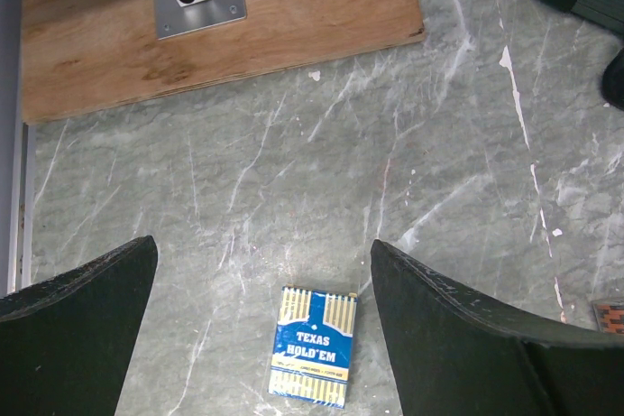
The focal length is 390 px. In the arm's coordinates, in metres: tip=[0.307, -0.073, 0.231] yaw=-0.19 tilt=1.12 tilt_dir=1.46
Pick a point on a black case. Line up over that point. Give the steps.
Black case: pixel (619, 5)
Spot straight below the gripper: (308, 273)
Error right in the image ≈ 0.262 m
Error up in the image ≈ 0.213 m
Image right, in the arm's axes = (cos(yaw), sin(yaw)) = (cos(-0.19), sin(-0.19)) = (0.982, -0.189)
Image up, in the arm's axes = (-sin(yaw), cos(yaw)) = (0.189, 0.982)
Move = error right × image right + error up × image up = 0.262 × (0.982, -0.189) + 0.213 × (0.189, 0.982) = (0.298, 0.160) m
New position = tip + move = (0.307, -0.073) + (0.298, 0.160) = (0.605, 0.087) m
Distance to move = √(0.298² + 0.160²) = 0.338 m
Lined up before moving (within 0.02 m)? 0.338 ≥ 0.02, so no
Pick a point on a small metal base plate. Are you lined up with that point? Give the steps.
Small metal base plate: pixel (221, 10)
Spot straight below the gripper: (308, 273)
Error right in the image ≈ -0.087 m
Error up in the image ≈ 0.271 m
Image right, in the arm's axes = (cos(yaw), sin(yaw)) = (cos(-0.19), sin(-0.19)) = (0.982, -0.189)
Image up, in the arm's axes = (-sin(yaw), cos(yaw)) = (0.189, 0.982)
Move = error right × image right + error up × image up = -0.087 × (0.982, -0.189) + 0.271 × (0.189, 0.982) = (-0.034, 0.283) m
New position = tip + move = (0.307, -0.073) + (-0.034, 0.283) = (0.273, 0.210) m
Distance to move = √((-0.034)² + 0.283²) = 0.285 m
Lined up (within 0.02 m)? 0.285 ≥ 0.02, so no
